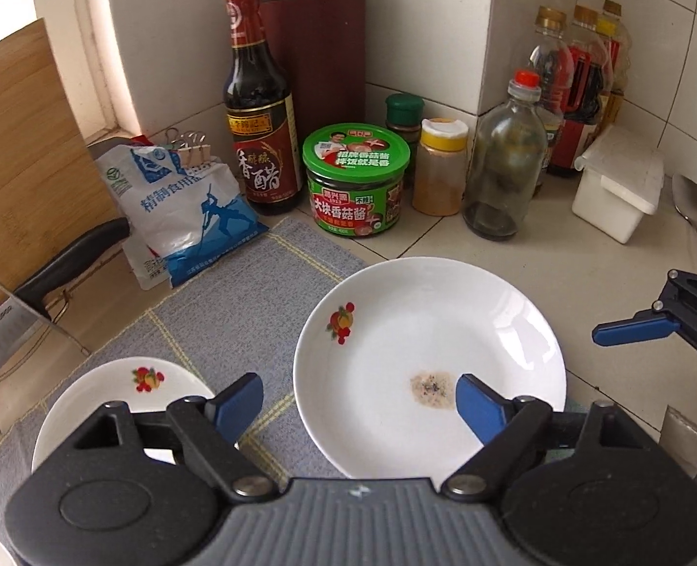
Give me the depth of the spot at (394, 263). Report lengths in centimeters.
That's 27.7 cm.
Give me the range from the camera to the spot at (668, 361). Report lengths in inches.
About 9.6 in.
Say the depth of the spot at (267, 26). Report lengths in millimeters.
Approximately 282 mm.
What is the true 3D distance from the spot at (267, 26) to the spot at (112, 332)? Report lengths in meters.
approx 0.328 m
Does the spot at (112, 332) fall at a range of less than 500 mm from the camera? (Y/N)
Y.
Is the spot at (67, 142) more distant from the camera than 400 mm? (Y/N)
N.
